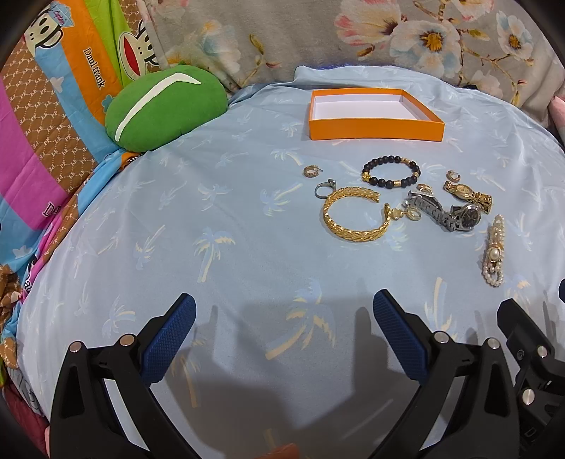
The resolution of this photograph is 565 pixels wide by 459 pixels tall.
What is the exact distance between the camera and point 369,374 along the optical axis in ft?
0.307

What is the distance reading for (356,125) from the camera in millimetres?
261

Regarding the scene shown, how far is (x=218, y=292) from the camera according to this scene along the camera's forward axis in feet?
0.491

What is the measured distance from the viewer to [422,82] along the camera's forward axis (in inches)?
13.72

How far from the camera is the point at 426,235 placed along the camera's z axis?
5.77 inches

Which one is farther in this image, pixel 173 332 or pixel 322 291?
pixel 322 291

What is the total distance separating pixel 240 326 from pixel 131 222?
0.719ft

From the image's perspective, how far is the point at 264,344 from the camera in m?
0.119

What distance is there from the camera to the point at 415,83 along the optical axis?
1.161ft

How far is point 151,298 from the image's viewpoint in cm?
15.5

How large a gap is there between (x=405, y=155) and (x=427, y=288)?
0.179 metres

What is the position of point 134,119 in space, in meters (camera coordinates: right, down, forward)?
(-0.373, -0.276, 0.402)

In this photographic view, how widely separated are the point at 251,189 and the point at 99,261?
22.0 cm

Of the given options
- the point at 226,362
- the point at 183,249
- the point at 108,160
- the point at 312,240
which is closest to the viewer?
the point at 226,362

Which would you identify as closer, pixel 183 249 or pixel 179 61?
pixel 183 249

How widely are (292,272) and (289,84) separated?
1.697 feet

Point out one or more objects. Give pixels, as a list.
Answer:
- gold bangle [386,215]

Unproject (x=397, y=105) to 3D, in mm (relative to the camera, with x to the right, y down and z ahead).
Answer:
(239, -258, 353)
